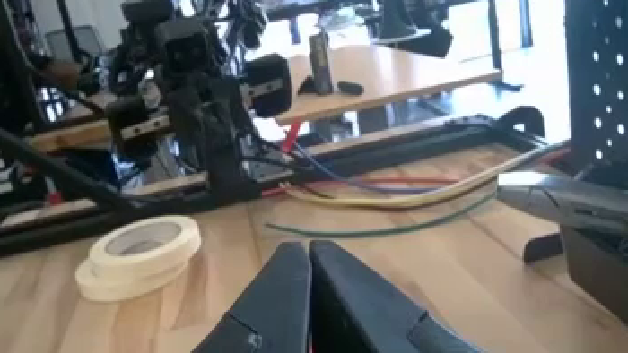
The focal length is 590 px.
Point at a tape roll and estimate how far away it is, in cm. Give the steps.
Position in the image: (139, 257)
Edges: (77, 283), (199, 234)
Size in the image = sqrt((199 - 77)**2 + (283 - 234)**2) = 131 px
True size ~ 13.2 cm
Distance from the camera = focal length * true size / size in the image = 590 * 13.2 / 131 = 59.5 cm
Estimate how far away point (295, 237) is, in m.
0.63
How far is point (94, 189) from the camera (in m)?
0.76
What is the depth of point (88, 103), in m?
2.14
